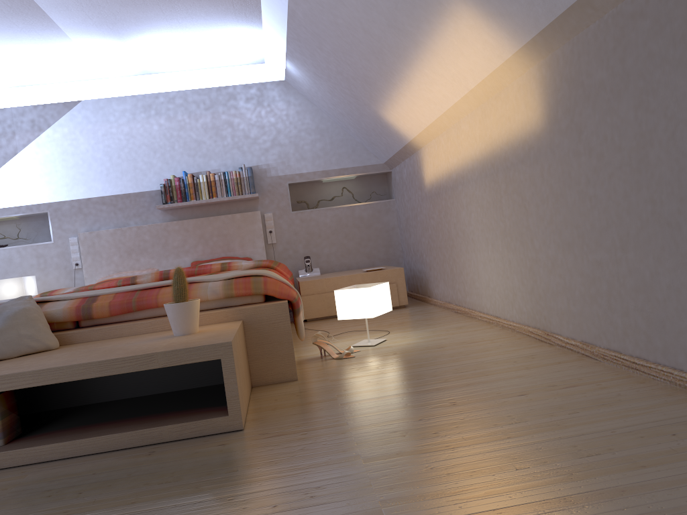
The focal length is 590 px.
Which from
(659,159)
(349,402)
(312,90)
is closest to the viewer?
(659,159)

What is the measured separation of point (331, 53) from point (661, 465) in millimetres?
3522

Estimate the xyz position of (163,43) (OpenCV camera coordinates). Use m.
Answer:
(-1.46, -1.73, 4.82)

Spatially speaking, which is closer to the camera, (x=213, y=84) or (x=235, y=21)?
(x=235, y=21)

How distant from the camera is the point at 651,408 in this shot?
1698 mm

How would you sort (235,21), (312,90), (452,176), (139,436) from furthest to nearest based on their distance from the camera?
1. (312,90)
2. (235,21)
3. (452,176)
4. (139,436)

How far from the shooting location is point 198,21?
4.46m

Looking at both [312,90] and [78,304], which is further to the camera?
[312,90]

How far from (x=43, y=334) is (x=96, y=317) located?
0.26 meters

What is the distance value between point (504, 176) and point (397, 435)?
1.74m

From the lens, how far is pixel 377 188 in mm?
6082

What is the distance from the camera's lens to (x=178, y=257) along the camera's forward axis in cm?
547

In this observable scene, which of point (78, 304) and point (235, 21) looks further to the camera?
point (235, 21)

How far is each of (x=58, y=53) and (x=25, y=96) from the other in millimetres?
923

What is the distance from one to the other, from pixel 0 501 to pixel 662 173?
7.07ft

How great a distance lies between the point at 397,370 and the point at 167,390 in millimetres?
991

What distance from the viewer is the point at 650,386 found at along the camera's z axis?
190cm

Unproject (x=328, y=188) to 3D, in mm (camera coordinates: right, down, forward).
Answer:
(-153, -696, 6024)

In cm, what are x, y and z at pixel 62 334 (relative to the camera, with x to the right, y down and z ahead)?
(-121, 33, 256)

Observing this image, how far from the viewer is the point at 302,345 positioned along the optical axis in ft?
12.0

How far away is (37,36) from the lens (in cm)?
436

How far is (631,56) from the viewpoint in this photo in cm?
191

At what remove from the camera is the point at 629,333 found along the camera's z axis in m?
2.13
